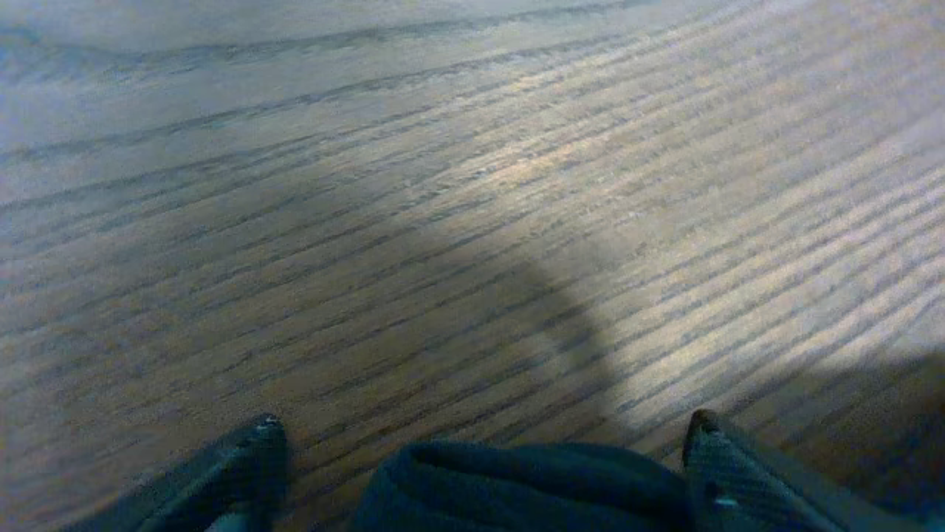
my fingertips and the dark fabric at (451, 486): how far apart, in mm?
12 millimeters
